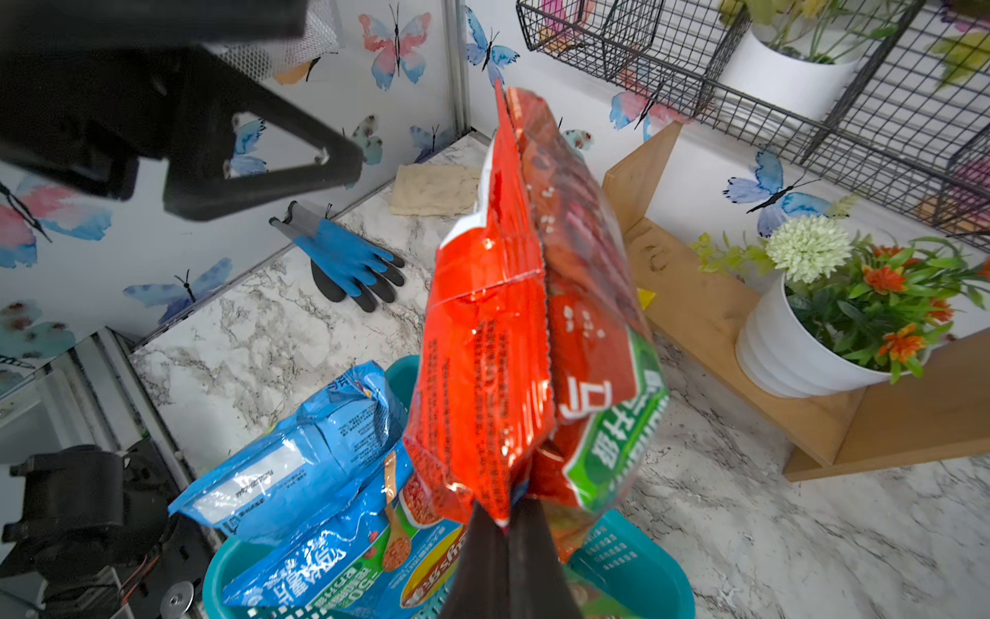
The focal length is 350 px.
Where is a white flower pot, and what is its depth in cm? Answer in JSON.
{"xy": [785, 362], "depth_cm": 35.3}
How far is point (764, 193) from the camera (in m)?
0.483
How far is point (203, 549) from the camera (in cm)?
37.5
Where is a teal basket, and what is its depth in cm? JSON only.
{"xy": [620, 559], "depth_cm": 33.7}
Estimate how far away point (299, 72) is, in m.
0.538
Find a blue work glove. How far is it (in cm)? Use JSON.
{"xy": [356, 269], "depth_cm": 55.1}
